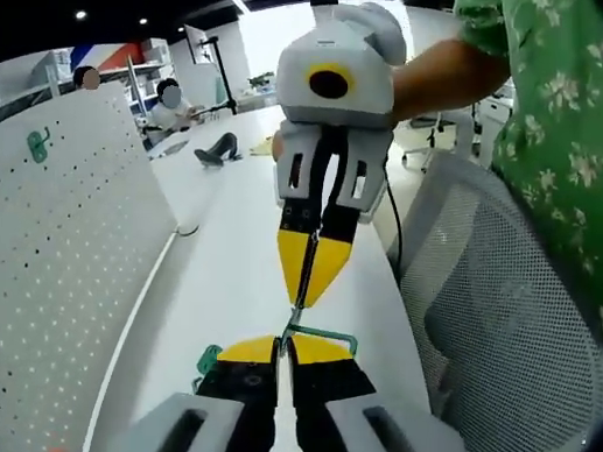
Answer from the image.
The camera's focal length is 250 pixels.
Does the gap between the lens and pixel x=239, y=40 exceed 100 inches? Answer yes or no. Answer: yes
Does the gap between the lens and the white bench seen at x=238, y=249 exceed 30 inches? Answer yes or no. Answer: no
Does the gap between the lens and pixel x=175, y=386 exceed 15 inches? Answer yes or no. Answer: no
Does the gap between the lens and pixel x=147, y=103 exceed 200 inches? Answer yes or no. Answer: no
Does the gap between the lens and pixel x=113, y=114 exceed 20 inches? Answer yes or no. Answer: no
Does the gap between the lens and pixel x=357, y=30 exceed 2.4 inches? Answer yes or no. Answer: yes
